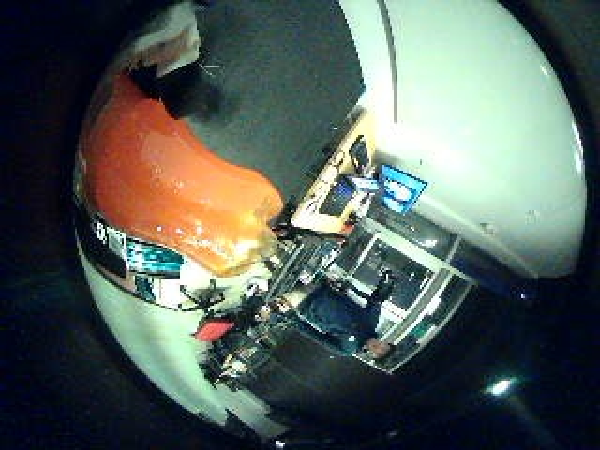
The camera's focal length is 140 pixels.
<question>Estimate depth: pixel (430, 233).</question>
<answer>about 1782 mm</answer>
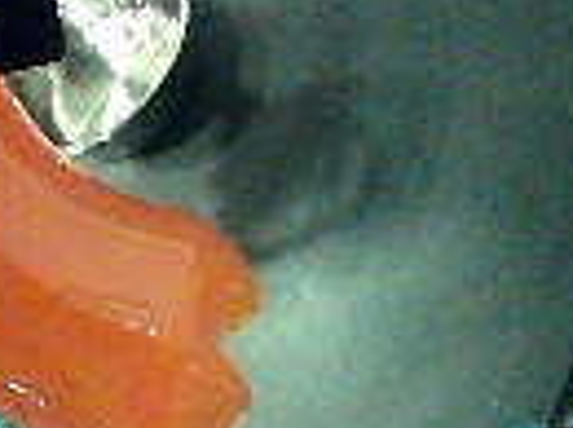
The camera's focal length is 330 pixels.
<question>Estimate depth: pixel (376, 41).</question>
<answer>about 332 mm</answer>
